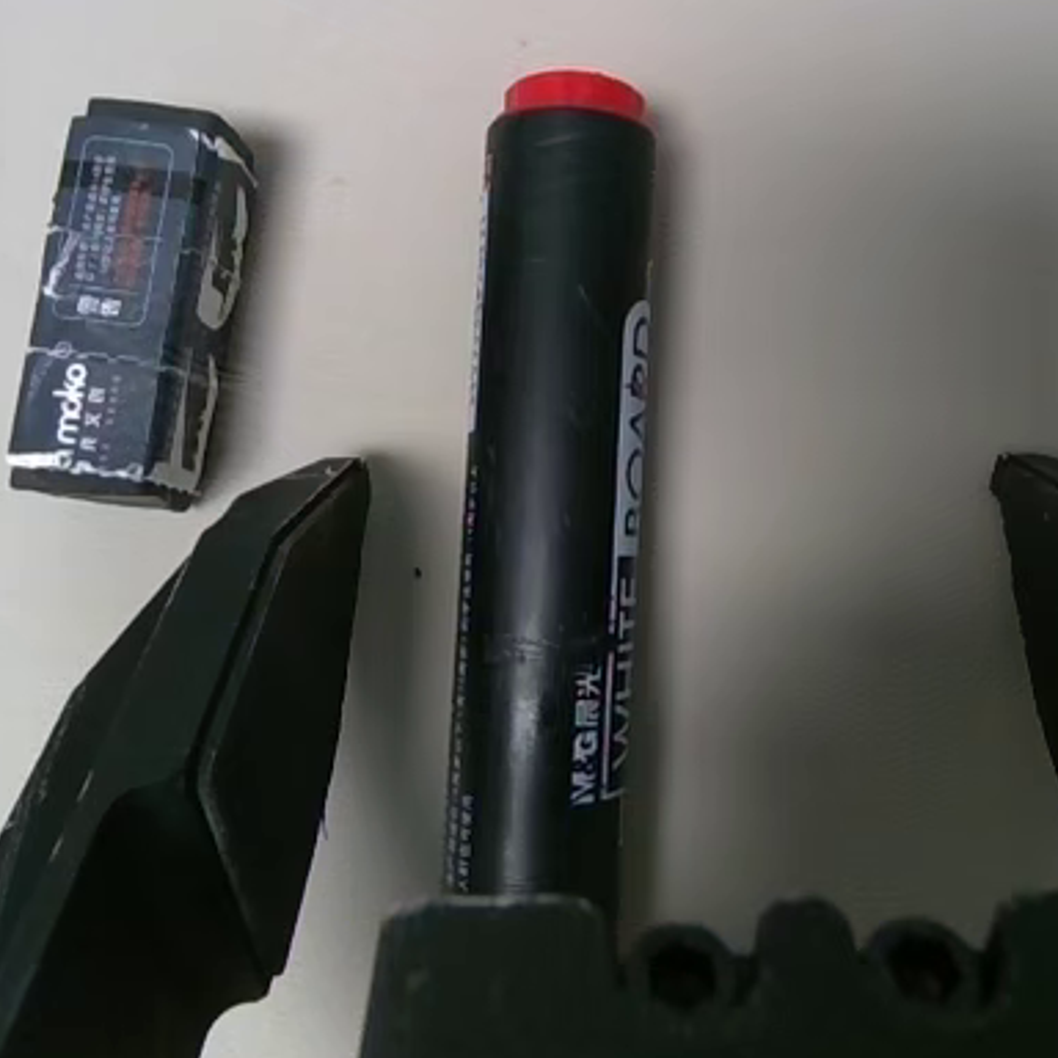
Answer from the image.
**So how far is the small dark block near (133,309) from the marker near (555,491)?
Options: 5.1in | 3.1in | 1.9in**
1.9in

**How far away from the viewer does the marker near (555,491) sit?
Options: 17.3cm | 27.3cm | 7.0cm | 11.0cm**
11.0cm

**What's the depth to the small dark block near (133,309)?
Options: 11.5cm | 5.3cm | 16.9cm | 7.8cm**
11.5cm

